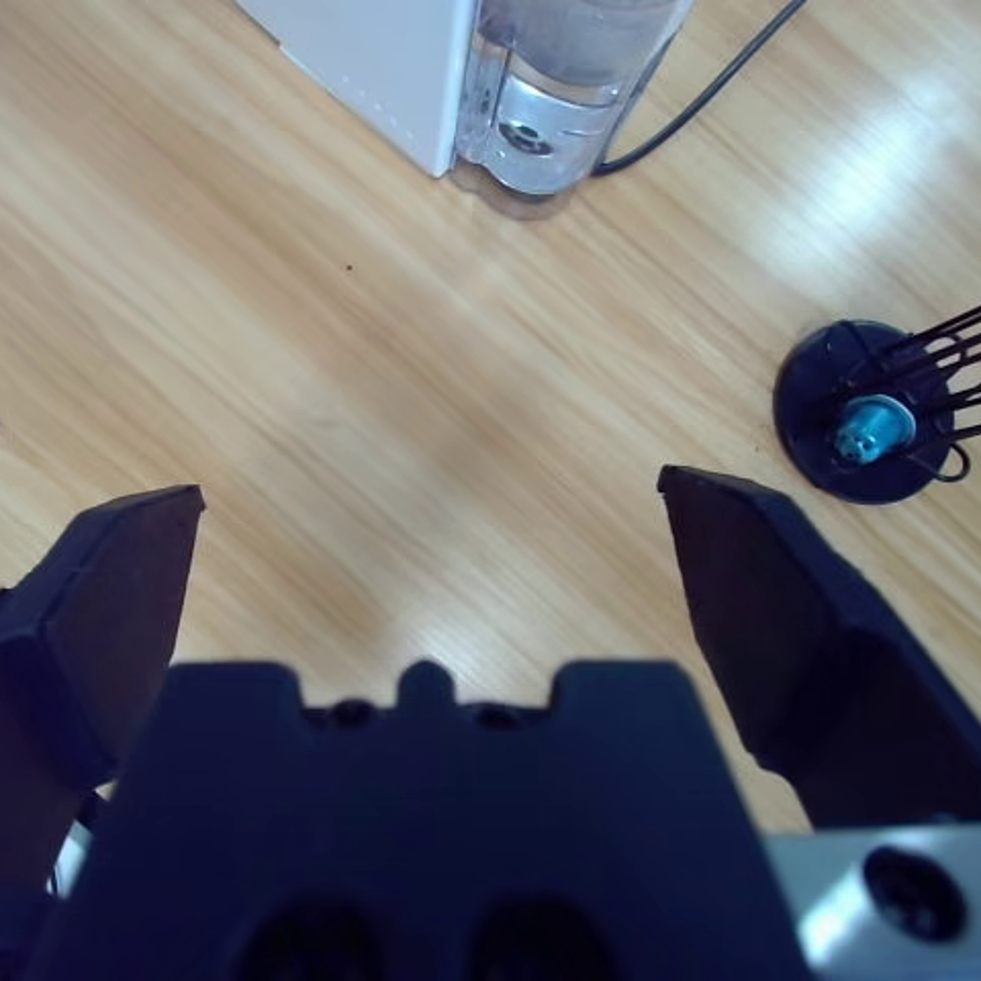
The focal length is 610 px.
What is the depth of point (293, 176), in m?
0.35
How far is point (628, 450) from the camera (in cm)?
35.4
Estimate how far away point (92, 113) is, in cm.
35.0
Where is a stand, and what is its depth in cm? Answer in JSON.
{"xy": [810, 397], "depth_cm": 35.6}
